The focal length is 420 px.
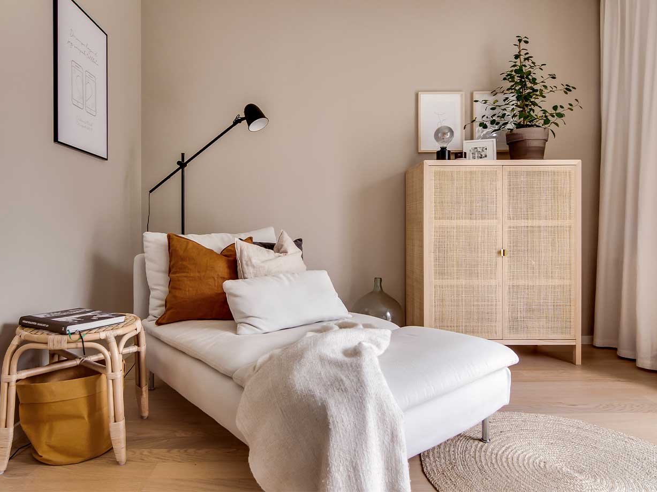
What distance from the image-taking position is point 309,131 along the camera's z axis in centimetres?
307

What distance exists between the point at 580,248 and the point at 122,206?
2.95 m

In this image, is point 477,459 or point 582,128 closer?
point 477,459

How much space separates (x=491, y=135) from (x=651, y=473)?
225cm

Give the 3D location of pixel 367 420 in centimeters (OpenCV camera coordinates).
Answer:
(10, 47, 113)

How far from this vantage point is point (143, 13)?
299 centimetres

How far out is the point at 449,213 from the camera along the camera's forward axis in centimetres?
266

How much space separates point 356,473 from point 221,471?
0.66 m

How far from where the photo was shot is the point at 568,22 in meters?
3.07

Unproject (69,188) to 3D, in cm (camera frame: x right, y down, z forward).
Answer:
(-129, -29, 210)

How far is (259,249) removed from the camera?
2121mm

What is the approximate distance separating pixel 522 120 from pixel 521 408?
185 centimetres

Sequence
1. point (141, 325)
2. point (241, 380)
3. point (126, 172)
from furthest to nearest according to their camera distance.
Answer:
1. point (126, 172)
2. point (141, 325)
3. point (241, 380)

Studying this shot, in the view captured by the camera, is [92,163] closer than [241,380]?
No

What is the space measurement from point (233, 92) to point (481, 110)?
1.80 metres

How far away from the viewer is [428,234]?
2.65 m

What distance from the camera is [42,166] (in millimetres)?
1876

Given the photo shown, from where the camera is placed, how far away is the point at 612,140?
2904mm

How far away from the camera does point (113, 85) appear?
2.58 metres

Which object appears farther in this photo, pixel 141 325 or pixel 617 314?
pixel 617 314

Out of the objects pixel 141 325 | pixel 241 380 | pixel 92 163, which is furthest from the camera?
pixel 92 163

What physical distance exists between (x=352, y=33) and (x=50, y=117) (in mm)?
2059

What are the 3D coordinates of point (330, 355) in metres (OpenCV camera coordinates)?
(0.00, 0.34, 1.30)
